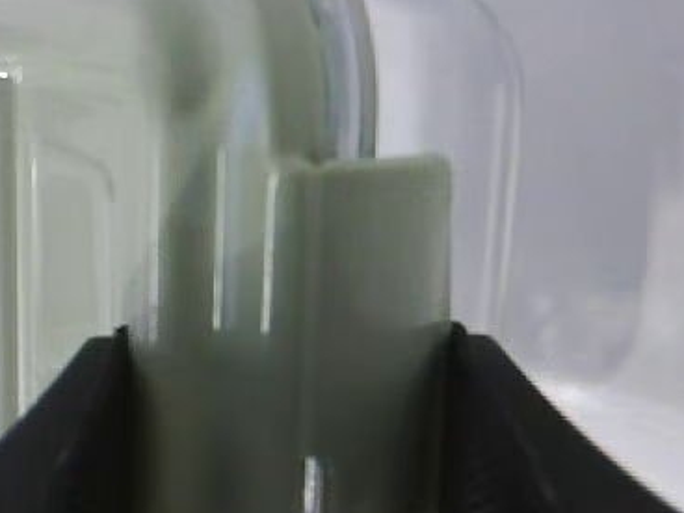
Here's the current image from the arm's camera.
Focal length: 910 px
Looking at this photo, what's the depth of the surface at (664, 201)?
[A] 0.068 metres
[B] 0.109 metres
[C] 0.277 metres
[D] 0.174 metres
[D]

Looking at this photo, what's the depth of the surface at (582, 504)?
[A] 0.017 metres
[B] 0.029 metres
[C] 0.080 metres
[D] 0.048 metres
[C]

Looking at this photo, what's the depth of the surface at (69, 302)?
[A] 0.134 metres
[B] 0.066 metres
[A]

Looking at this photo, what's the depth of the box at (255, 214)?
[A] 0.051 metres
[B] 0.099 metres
[B]

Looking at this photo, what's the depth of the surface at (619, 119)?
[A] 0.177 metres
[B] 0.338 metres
[A]

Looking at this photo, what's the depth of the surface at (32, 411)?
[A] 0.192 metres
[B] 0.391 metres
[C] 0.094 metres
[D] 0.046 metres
[C]

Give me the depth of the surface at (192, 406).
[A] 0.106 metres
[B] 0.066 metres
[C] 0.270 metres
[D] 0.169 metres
[A]

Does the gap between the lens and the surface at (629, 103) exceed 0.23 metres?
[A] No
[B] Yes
[A]

